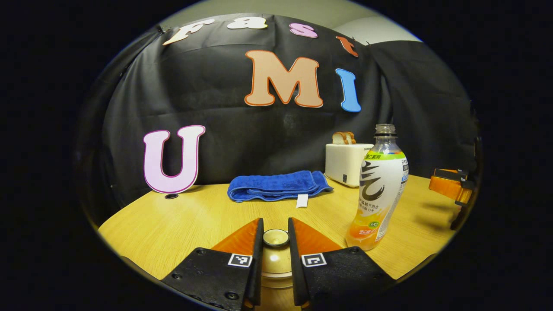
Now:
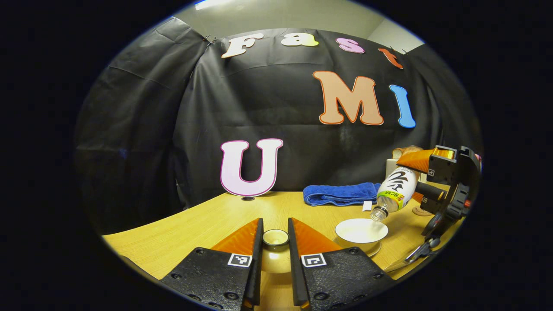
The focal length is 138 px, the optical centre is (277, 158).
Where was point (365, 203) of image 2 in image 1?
[300, 197]
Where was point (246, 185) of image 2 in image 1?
[168, 181]
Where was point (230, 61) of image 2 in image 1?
[168, 48]
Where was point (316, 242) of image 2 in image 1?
on the gripper
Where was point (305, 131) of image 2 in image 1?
[230, 114]
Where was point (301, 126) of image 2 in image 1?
[225, 109]
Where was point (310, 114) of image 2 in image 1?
[237, 96]
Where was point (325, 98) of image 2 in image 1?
[254, 78]
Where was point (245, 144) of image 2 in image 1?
[166, 134]
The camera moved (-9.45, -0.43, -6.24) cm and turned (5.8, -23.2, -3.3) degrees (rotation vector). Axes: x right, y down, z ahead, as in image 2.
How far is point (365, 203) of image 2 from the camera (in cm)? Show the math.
Same point in image 1: (300, 197)
Lens distortion: too large to triangulate
Depth: about 37.4 cm
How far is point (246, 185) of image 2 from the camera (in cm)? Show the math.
Same point in image 1: (168, 181)
Lens distortion: too large to triangulate
Depth: about 58.8 cm
